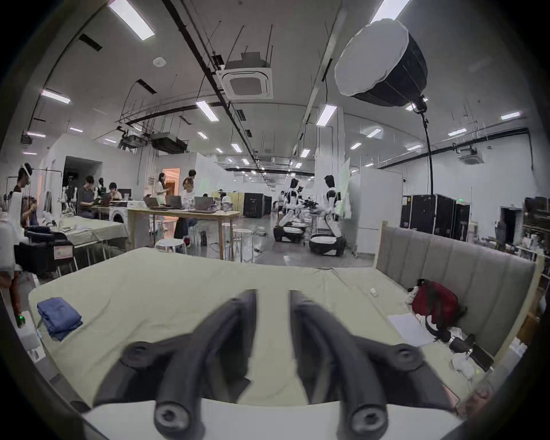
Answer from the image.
* **direct distance the surface at (252, 187)–the surface at (355, 234):** 6.70 m
* **d(the surface at (286, 120), the surface at (352, 124)):** 3.03 m
* **the surface at (252, 187) depth from viewpoint:** 8.74 m
* **the surface at (337, 253) to the surface at (265, 121) straight line:** 6.96 m
* **distance from camera to the surface at (265, 121):** 6.96 m
